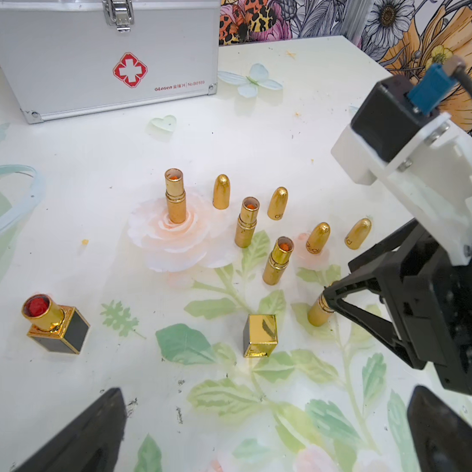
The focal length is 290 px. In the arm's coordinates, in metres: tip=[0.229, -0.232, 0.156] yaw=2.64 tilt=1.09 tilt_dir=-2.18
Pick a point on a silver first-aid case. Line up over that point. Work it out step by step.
Silver first-aid case: at (92, 52)
Spot straight below the gripper: (231, 434)
Offset right in the picture ≈ -0.191 m
Offset up in the picture ≈ 0.347 m
Picture right, in the arm's axes = (cos(yaw), sin(yaw)) = (cos(2.64), sin(2.64)) = (-0.877, 0.481)
Picture up, in the arm's axes = (-sin(yaw), cos(yaw)) = (-0.481, -0.877)
Move = offset right × picture right + offset up × picture up = -0.191 × (-0.877, 0.481) + 0.347 × (-0.481, -0.877) = (0.001, -0.396) m
New position = tip + move = (0.229, -0.232) + (0.001, -0.396) = (0.230, -0.628) m
Distance to move = √(0.001² + (-0.396)²) = 0.396 m
Already lined up (within 0.02 m)? 0.396 ≥ 0.02, so no
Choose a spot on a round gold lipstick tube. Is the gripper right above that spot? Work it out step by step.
Round gold lipstick tube: at (283, 247)
Spot straight below the gripper: (231, 434)
Offset right in the picture ≈ 0.033 m
Offset up in the picture ≈ 0.132 m
Picture right, in the arm's axes = (cos(yaw), sin(yaw)) = (cos(2.64), sin(2.64)) = (-0.877, 0.481)
Picture up, in the arm's axes = (-sin(yaw), cos(yaw)) = (-0.481, -0.877)
Move = offset right × picture right + offset up × picture up = 0.033 × (-0.877, 0.481) + 0.132 × (-0.481, -0.877) = (-0.092, -0.100) m
New position = tip + move = (0.229, -0.232) + (-0.092, -0.100) = (0.137, -0.332) m
Distance to move = √((-0.092)² + (-0.100)²) = 0.136 m
Lined up (within 0.02 m)? 0.136 ≥ 0.02, so no
